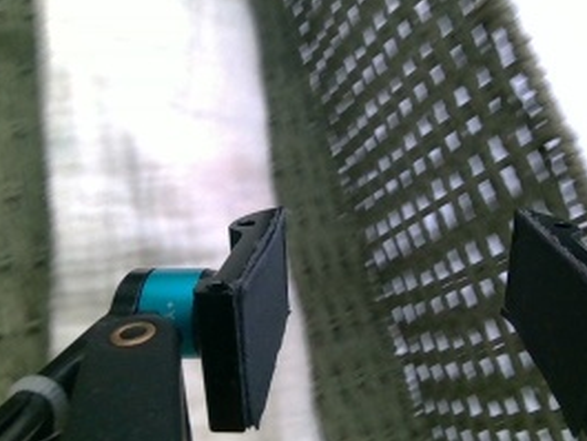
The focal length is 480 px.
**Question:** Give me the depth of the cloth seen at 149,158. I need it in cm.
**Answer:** From the viewpoint of this photo, the cloth seen at 149,158 is 20.3 centimeters away.

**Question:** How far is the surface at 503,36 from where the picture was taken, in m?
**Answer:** The estimated depth of the surface at 503,36 from the camera is 0.141 meters.

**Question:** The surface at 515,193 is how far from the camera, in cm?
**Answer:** The depth of the surface at 515,193 is 14.4 centimeters.

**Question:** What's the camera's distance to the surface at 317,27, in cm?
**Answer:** Measured from the camera, the surface at 317,27 is 23.9 centimeters away.

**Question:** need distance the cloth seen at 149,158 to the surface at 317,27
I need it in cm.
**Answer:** The cloth seen at 149,158 and the surface at 317,27 sit about 10.6 centimeters from each other.

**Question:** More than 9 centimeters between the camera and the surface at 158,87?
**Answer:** Yep.

